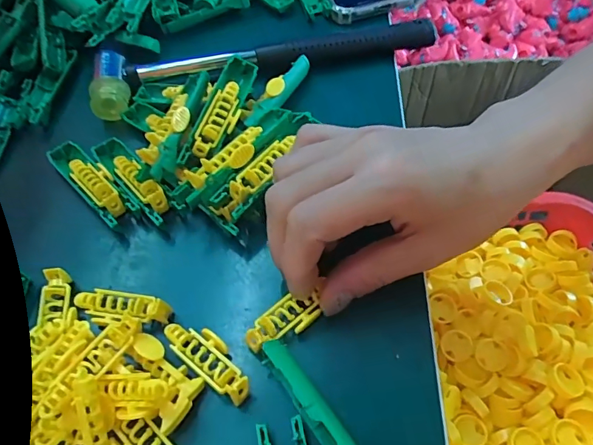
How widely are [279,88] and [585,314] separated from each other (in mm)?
244

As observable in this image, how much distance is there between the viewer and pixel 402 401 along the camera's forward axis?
0.663 ft

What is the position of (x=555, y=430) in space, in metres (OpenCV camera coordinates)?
(0.145, 0.117, 0.258)

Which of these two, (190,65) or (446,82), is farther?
(446,82)

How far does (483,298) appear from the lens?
29.9cm

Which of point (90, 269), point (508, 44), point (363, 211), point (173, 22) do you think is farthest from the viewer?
point (508, 44)

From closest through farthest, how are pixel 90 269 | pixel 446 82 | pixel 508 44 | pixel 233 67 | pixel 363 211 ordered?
1. pixel 363 211
2. pixel 90 269
3. pixel 233 67
4. pixel 446 82
5. pixel 508 44

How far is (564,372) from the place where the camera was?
27.2 cm

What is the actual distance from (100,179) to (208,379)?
0.435ft

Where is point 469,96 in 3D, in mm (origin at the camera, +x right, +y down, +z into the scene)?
(297, -215, 784)

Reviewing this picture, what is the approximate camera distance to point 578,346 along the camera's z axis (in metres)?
0.28

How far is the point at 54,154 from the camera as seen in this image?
279 mm

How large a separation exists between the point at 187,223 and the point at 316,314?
0.10 m

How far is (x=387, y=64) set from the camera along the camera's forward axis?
1.072 ft

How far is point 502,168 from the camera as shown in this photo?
0.656 ft

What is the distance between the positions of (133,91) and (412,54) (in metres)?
0.90

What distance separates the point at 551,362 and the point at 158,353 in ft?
0.75

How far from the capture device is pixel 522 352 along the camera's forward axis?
278mm

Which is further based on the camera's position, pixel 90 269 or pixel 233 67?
pixel 233 67

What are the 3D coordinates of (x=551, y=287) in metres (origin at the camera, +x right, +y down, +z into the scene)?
(0.173, 0.044, 0.311)

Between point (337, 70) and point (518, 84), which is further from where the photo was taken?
point (518, 84)

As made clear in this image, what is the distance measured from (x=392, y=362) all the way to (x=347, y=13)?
259 millimetres

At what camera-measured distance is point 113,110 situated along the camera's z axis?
0.29 m
